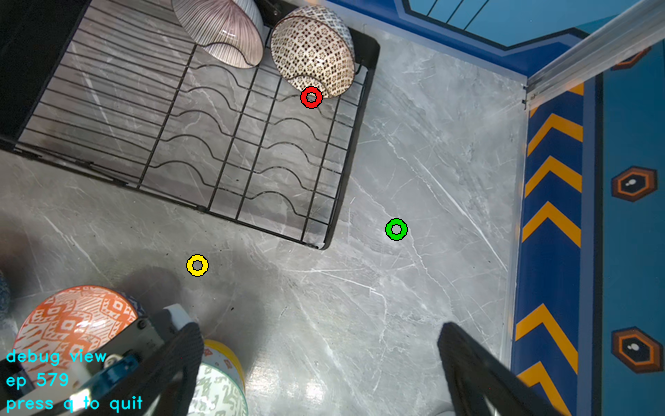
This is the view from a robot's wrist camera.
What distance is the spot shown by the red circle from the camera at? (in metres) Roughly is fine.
roughly 0.37 m
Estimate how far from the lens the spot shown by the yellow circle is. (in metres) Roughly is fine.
roughly 0.31 m
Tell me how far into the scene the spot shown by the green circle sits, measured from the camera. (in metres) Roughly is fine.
roughly 0.36 m
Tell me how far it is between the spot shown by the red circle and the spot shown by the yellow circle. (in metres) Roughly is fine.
roughly 0.28 m
